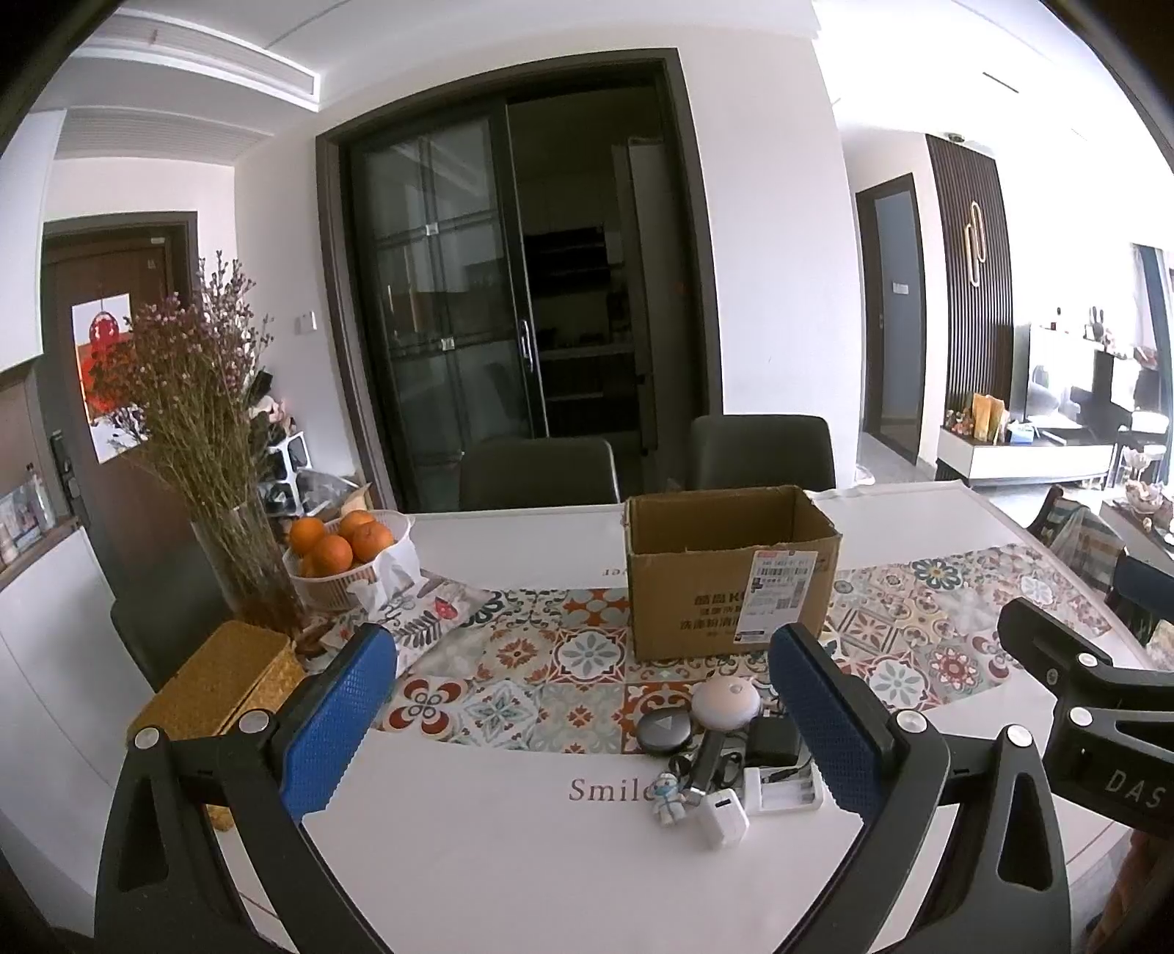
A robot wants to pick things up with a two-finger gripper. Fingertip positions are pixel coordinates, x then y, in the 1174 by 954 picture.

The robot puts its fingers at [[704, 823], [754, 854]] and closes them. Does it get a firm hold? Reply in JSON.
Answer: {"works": false, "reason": "finger_hits_object"}

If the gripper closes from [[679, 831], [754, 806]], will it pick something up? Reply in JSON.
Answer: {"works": true}

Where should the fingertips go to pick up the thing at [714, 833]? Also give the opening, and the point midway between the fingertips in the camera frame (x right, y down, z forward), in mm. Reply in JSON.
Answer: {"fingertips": [[683, 837], [756, 815]], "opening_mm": 66, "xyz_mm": [118, 277, 294]}

